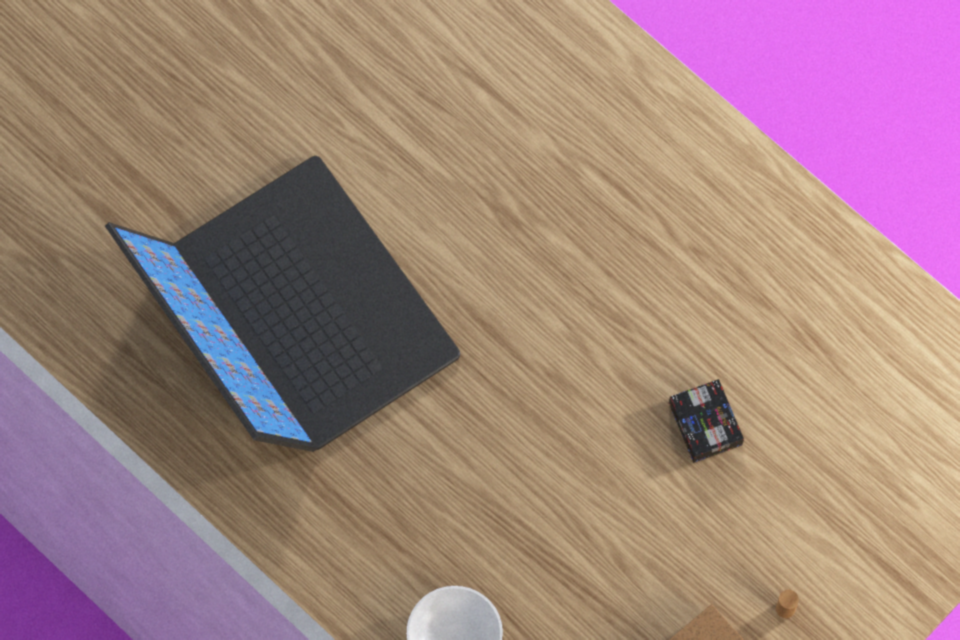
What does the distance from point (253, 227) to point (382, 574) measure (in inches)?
20.03

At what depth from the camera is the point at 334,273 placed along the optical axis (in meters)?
4.687

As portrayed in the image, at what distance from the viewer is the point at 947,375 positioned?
4.659m

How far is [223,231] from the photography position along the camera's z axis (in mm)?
4706

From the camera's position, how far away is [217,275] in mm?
4684

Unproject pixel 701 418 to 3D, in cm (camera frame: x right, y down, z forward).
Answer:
(29.0, 12.9, 460.4)

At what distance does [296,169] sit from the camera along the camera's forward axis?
4.736 metres

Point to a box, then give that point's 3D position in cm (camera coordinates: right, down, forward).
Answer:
(706, 420), at (29.7, 13.2, 460.4)

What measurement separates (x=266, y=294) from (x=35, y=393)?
60.4 cm

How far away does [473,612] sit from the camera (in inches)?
178.64

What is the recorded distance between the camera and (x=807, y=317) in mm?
4684

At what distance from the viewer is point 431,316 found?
15.315 ft

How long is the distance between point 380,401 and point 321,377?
8.5 centimetres

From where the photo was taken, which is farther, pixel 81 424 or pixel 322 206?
pixel 322 206

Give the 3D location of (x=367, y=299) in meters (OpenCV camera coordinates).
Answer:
(-0.150, -0.027, 4.675)

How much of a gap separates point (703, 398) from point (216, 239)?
2.247ft

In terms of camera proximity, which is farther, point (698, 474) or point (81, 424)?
point (698, 474)
